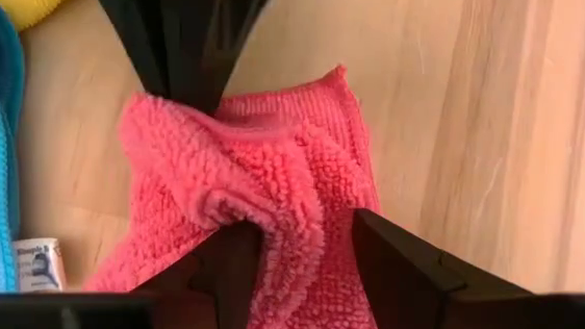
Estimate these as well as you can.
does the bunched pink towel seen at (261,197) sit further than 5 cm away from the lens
Yes.
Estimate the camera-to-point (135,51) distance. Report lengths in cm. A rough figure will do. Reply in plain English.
Somewhere near 10 cm.
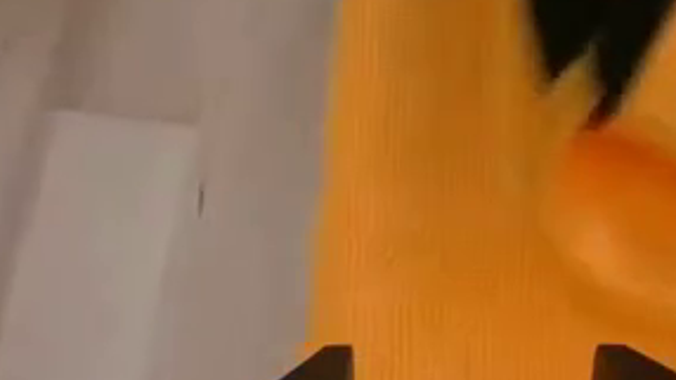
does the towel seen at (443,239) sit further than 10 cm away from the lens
Yes.
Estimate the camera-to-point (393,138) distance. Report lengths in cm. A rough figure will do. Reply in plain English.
Somewhere near 19 cm.
